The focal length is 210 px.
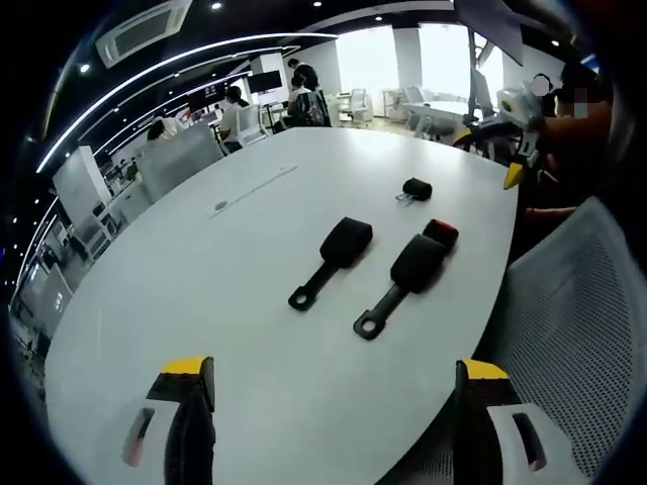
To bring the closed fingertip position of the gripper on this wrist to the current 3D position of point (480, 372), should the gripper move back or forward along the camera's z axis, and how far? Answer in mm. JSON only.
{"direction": "back", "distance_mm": 43}

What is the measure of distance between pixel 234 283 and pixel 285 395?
0.595 feet

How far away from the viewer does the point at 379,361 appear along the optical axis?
7.82 inches

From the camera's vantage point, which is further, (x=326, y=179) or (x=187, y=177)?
(x=187, y=177)

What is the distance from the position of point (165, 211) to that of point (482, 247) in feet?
2.762

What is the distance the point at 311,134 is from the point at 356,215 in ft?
2.027

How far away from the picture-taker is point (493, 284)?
233 mm

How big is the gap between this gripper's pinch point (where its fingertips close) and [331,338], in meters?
0.113

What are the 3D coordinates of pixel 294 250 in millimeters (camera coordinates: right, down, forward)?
(-59, -10, 325)

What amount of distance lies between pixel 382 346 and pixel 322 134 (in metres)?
0.804

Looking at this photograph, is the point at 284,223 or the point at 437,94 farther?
the point at 437,94

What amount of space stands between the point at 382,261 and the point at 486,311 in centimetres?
15.9

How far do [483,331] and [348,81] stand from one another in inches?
199.26

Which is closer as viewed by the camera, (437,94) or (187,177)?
(187,177)

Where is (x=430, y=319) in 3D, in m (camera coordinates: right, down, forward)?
(0.111, 0.073, 0.221)

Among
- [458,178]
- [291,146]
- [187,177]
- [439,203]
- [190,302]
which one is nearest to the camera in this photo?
[190,302]

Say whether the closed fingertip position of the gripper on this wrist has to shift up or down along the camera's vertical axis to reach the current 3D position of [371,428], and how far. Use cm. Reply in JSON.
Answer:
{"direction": "down", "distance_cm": 10.4}

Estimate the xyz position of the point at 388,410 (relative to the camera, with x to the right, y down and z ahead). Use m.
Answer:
(0.053, 0.148, 0.161)

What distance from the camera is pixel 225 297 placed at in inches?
10.97

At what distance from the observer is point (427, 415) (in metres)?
0.149

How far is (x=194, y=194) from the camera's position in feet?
1.859

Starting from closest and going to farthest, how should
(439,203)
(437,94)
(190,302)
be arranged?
(190,302) < (439,203) < (437,94)

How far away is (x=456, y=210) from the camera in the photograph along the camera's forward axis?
0.345m

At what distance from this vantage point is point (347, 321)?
23.6 cm

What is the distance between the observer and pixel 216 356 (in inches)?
8.57

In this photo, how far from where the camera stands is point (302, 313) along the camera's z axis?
0.249m

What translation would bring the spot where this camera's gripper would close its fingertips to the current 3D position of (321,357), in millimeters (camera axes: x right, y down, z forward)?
(-16, 49, 95)
